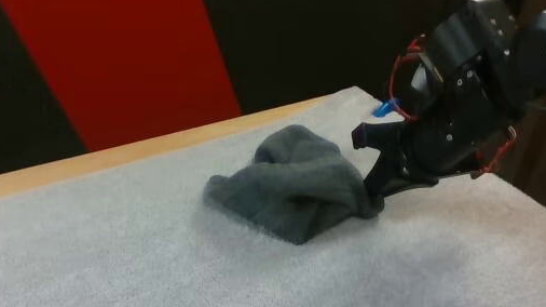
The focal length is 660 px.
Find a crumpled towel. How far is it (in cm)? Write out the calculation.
Location: (296, 183)
Opposite edges: (252, 225), (345, 159)
Apparent size = sqrt((345 - 252)^2 + (225 - 159)^2) = 114 px
Physical size: about 11.7 cm
Depth = focal length * physical size / apparent size = 660 * 11.7 / 114 = 67.7 cm
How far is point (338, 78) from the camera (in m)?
1.359
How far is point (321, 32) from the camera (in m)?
1.261
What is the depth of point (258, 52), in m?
1.208
